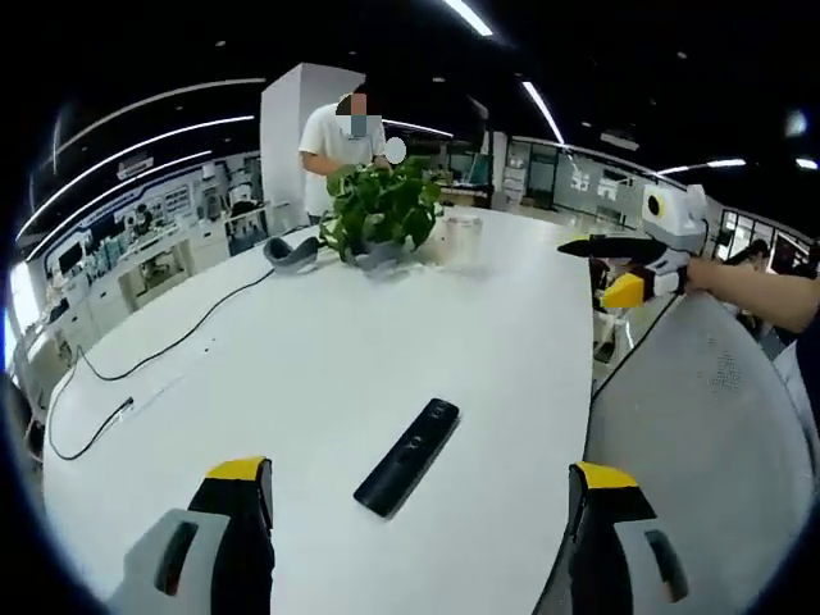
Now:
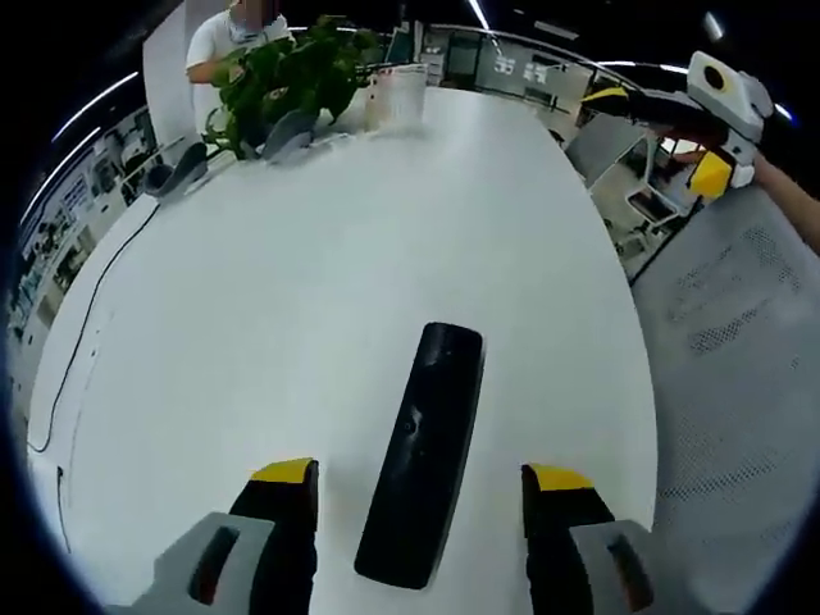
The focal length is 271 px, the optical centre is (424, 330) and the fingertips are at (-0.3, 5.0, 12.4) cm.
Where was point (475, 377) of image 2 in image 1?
[448, 431]
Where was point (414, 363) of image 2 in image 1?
[418, 413]
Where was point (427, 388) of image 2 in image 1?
[418, 430]
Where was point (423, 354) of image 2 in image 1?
[423, 409]
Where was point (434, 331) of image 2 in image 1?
[435, 402]
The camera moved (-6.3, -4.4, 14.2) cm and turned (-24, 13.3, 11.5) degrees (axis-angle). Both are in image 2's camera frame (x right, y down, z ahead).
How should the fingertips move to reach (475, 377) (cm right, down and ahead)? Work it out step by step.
Match in image 1: (448, 431)
Lens distortion: small
Without the rotation = (448, 431) rotated by (24, -13.3, -11.5) degrees = (392, 313)
Parallax in x = 392 - 475 = -83 px
Pixels from centre = 392 - 424 = -32 px
Depth = (focal length · move right - pixels from centre · move ahead) / parallax = (271 · (-6.3) - (-32) · 14.2) / (-83) = (-1707.3 - (-454.4)) / (-83) = -1252.9 / (-83) = 15.1 cm
Right of the camera ≈ 3.0 cm
Down from the camera ≈ 2.7 cm
Offset = (right, down, depth) - fingertips = (3.0, 2.7, 15.1) - (-0.3, 5.0, 12.4) = (3.3, -2.3, 2.7) cm
Is that point where the fingertips would close? no
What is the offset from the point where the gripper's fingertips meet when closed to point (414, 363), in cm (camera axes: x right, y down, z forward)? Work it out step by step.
Match in image 1: (418, 413)
Lens distortion: too large to triangulate
Depth ≈ 16.2 cm
Right of the camera = (x - centre x) · depth / focal length = (414 - 424) · 16.2 / 271 = -0.6 cm
Down from the camera = (y - centre y) · depth / focal length = (363 - 330) · 16.2 / 271 = 2.0 cm
Offset = (right, down, depth) - fingertips = (-0.6, 2.0, 16.2) - (-0.3, 5.0, 12.4) = (-0.3, -3.0, 3.8) cm
Is that point where the fingertips would close? no
